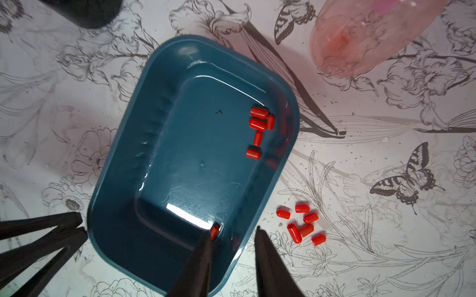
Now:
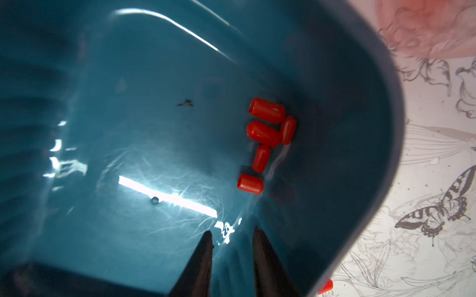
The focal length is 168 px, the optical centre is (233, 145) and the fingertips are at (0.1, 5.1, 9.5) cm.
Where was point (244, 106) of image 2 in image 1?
[247, 111]
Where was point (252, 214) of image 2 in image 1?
[257, 173]
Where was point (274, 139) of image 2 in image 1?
[263, 127]
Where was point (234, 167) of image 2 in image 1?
[245, 144]
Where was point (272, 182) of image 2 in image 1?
[265, 153]
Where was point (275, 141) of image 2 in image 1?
[264, 128]
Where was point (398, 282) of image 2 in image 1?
[393, 249]
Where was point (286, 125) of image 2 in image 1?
[269, 119]
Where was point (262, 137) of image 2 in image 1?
[257, 126]
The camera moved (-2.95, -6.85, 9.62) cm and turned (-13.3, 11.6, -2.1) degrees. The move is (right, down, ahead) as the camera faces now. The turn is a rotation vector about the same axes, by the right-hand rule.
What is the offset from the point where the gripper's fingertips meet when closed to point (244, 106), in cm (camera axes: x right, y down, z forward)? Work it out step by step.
Match in image 1: (247, 111)
Lens distortion: small
Corrected for the turn = (247, 111) rotated by (13.3, -11.6, 2.1) degrees = (215, 67)
Disparity in y = 67 − 106 = -39 px
Pixels from centre = 67 − 145 = -78 px
Depth = (focal length × move down − pixels from centre × move ahead) ÷ disparity = (168 × (-6.85) − (-78) × 9.62) ÷ (-39) = (-1150.8 − (-750.36)) ÷ (-39) = -400.44 ÷ (-39) = 10.3 cm
Right of the camera ≈ 0.6 cm
Down from the camera ≈ -2.2 cm
From the fingertips = (right, down, depth) − fingertips = (0.6, -2.2, 10.3) − (0.1, 5.1, 9.5) = (0.5, -7.3, 0.8) cm
If I closed now, would that point be between the fingertips? no
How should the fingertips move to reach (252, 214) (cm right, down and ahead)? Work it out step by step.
Match in image 1: (257, 173)
Lens distortion: small
Corrected for the turn = (257, 173) rotated by (13.3, -11.6, 2.1) degrees = (222, 134)
Disparity in y = 134 − 214 = -80 px
Pixels from centre = 134 − 145 = -11 px
Depth = (focal length × move down − pixels from centre × move ahead) ÷ disparity = (168 × (-6.85) − (-11) × 9.62) ÷ (-80) = (-1150.8 − (-105.82)) ÷ (-80) = -1044.98 ÷ (-80) = 13.1 cm
Right of the camera ≈ 1.5 cm
Down from the camera ≈ 5.0 cm
From the fingertips = (right, down, depth) − fingertips = (1.5, 5.0, 13.1) − (0.1, 5.1, 9.5) = (1.4, -0.1, 3.6) cm
If I closed now, would that point be between the fingertips? no
